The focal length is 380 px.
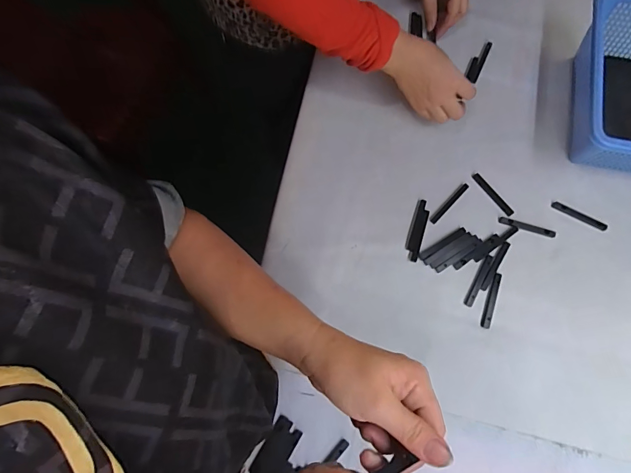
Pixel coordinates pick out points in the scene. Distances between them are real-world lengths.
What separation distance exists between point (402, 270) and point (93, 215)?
1.305 ft

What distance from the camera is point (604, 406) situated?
1.536 ft

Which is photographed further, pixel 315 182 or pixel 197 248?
pixel 315 182

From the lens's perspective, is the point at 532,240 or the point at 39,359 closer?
the point at 39,359

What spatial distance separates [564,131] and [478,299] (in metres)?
0.30

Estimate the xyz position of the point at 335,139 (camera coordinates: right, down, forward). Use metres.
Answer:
(0.031, -0.143, 0.564)

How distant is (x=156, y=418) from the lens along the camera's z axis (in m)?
0.23

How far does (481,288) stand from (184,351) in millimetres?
405

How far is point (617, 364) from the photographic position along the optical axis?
0.48 metres

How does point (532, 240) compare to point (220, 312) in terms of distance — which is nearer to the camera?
point (220, 312)

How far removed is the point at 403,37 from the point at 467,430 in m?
0.49

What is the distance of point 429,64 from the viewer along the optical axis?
47.9 cm

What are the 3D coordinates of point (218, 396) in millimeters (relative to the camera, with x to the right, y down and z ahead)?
(-65, 110, 266)

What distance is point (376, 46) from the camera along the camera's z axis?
458 mm

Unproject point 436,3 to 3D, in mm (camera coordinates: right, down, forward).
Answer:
(187, -359, 581)

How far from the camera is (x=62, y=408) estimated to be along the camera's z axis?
179 mm

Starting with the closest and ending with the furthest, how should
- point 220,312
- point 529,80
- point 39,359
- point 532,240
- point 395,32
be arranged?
point 39,359 → point 220,312 → point 395,32 → point 532,240 → point 529,80

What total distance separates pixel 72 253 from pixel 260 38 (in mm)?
487

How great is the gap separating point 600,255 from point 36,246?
0.61 meters

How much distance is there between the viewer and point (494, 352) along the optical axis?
0.49 m

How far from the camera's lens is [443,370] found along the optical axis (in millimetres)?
485

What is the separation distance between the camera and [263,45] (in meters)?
0.59

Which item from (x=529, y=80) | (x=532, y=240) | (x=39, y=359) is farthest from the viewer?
(x=529, y=80)
